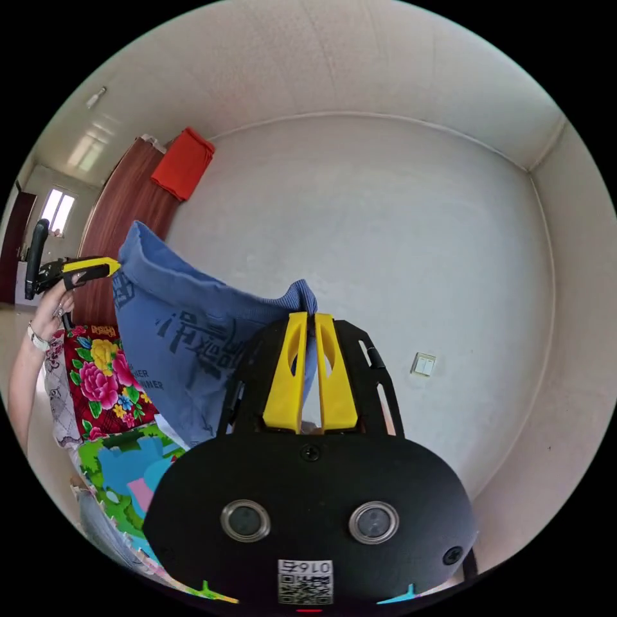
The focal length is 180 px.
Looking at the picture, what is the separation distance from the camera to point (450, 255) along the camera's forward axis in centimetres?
65.6

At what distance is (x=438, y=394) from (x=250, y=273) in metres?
1.07

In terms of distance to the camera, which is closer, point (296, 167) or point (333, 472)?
point (333, 472)

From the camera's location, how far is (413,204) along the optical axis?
2.326 feet

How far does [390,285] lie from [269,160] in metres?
1.13

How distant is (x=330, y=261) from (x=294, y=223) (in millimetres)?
288

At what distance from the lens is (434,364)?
0.65m

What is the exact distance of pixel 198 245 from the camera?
1020mm

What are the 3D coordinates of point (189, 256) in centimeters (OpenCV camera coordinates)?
(-81.8, -38.4, 103.1)

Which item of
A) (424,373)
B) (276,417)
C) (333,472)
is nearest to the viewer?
(333,472)

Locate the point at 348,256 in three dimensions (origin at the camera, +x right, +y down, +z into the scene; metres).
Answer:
(0.166, -0.253, 0.776)

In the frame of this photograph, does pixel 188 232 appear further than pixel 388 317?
Yes

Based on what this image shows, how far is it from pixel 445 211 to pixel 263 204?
984mm

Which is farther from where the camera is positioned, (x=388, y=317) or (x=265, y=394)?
(x=388, y=317)

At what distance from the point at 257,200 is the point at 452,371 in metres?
1.36

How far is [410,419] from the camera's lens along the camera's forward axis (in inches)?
25.67

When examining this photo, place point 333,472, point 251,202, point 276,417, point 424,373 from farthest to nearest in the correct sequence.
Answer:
point 251,202, point 424,373, point 276,417, point 333,472

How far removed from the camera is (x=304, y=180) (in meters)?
0.87

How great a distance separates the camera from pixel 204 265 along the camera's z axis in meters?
0.98

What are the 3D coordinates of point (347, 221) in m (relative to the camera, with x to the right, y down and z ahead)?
(0.174, -0.438, 0.788)

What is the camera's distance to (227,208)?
99.0 cm

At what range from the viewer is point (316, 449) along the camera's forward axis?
4.6cm

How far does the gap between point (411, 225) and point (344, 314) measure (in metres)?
0.52
